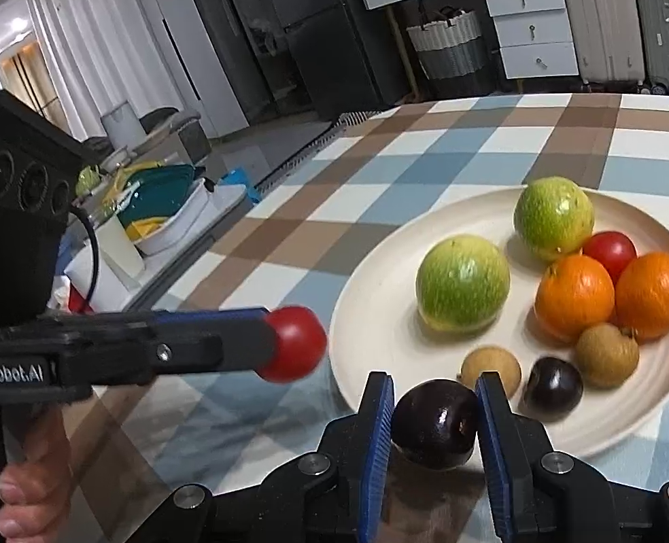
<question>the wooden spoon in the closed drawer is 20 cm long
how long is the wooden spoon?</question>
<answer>the wooden spoon is 20 cm long.</answer>
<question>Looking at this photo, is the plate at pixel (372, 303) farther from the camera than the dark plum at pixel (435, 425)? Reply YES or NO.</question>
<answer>YES</answer>
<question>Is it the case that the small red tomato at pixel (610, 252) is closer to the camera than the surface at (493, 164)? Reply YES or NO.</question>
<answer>YES</answer>
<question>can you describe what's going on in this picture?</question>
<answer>a black gripper is holding a dark round fruit in front of a pale plate of mixed fruit. another black gripper on the left holds a red ball-shaped fruit, with part of a hand visible below it. behind the table there's a cluttered side surface, curtains and a white set of drawers.</answer>
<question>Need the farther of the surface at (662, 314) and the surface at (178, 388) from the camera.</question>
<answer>the surface at (178, 388)</answer>
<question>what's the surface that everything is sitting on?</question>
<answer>it's a table covered with a checked cloth in brown, blue and white.</answer>
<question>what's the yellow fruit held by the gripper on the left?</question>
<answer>it's not yellow, the round fruit there is red.</answer>
